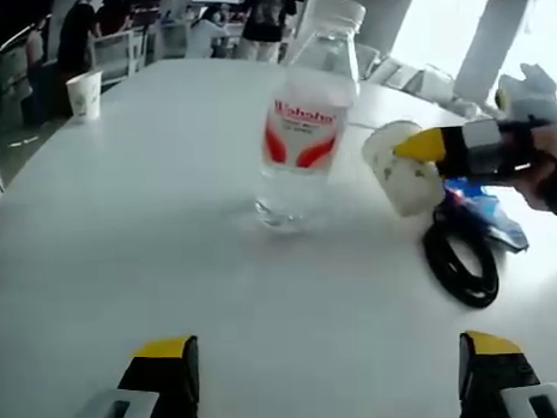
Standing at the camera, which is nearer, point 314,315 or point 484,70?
point 314,315

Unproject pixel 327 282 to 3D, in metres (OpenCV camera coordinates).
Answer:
(0.036, 0.054, 0.179)

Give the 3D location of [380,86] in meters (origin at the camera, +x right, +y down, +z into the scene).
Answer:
(0.405, -0.527, 0.920)

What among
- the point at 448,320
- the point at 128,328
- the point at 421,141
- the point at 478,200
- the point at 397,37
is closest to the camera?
the point at 128,328

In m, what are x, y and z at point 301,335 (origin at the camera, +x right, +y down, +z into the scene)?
(0.012, 0.079, 0.145)

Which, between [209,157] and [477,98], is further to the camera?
[477,98]

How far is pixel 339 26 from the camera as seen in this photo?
116mm

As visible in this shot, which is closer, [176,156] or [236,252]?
[236,252]

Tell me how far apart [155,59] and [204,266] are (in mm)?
3264

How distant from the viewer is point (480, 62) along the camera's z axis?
178.1cm

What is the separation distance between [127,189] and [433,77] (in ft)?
7.968

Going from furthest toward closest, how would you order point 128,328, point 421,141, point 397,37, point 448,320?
point 397,37 > point 421,141 > point 448,320 > point 128,328

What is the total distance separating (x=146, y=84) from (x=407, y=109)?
762 millimetres

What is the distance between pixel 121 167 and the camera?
0.253m

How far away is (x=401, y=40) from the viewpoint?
3.128 m

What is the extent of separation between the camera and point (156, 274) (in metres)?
0.163

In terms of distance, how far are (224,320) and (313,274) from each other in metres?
0.074

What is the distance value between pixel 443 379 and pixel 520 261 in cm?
25.3

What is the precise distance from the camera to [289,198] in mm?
186

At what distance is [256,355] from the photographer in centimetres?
13.2

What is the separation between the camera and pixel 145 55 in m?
2.382

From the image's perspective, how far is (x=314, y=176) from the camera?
17.2 cm

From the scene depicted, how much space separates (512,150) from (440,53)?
3.652m
